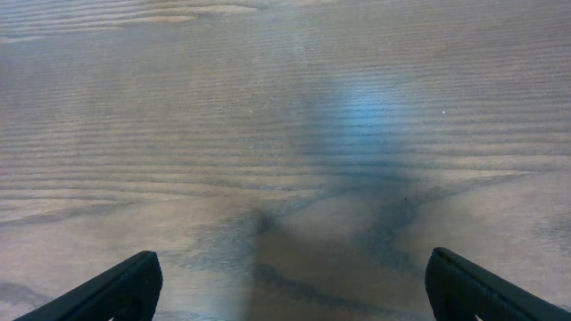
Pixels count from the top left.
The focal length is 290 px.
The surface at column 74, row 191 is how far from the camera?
Around 210 millimetres.
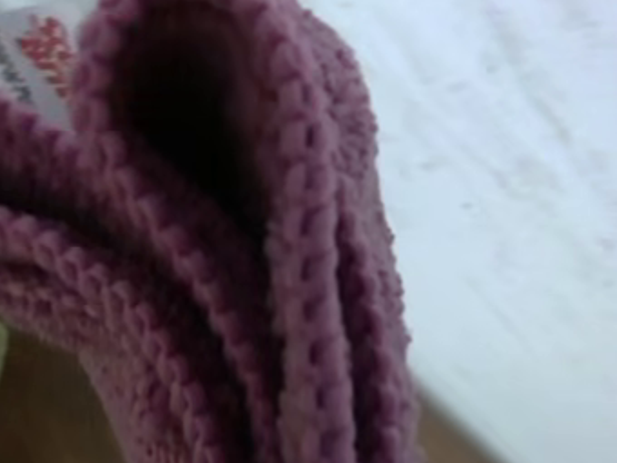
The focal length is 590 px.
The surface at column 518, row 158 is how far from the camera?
Around 255 millimetres.
